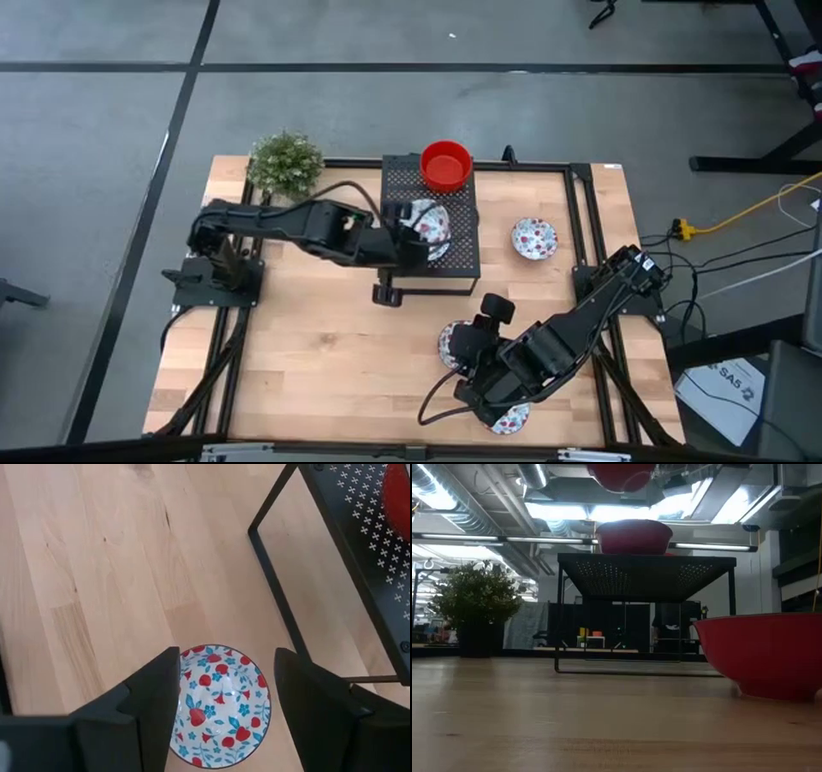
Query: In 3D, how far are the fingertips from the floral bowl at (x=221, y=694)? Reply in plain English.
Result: Around 0.230 m to the floral bowl at (x=221, y=694).
